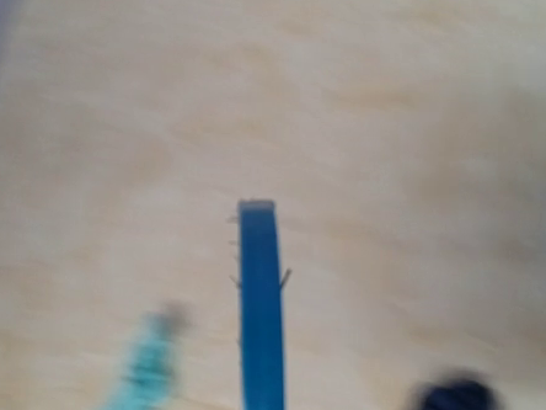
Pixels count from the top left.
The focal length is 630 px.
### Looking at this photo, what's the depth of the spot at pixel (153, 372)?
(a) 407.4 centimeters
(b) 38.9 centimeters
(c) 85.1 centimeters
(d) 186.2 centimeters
(b) 38.9 centimeters

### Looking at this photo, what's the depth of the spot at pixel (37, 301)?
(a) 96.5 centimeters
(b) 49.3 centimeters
(b) 49.3 centimeters

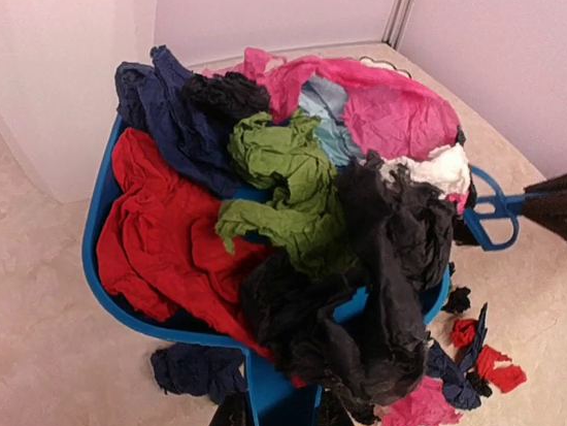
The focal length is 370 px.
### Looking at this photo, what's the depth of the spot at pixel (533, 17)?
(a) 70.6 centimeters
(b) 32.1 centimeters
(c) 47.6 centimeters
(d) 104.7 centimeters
(c) 47.6 centimeters

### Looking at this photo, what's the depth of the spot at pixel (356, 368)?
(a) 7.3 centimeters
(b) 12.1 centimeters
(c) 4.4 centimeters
(a) 7.3 centimeters

